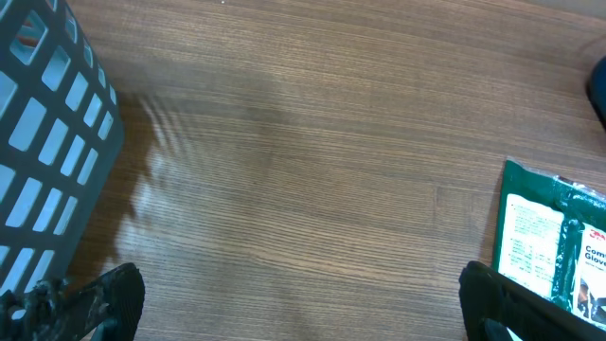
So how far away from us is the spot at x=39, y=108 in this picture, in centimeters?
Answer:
15.9
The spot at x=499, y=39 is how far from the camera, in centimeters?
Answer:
37.6
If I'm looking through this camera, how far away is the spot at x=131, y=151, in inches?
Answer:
11.0
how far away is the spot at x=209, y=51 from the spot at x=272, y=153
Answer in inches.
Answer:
5.3
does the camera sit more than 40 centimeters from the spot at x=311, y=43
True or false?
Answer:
false
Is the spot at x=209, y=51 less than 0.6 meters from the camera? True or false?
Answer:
true
